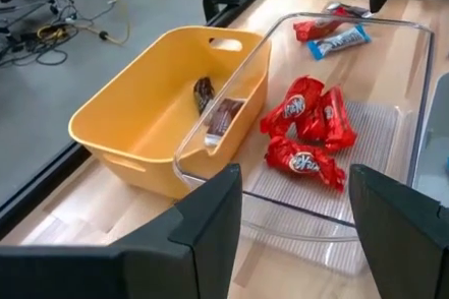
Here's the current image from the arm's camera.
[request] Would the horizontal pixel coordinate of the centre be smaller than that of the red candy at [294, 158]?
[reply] yes
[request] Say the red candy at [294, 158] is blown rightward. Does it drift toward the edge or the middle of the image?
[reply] the edge
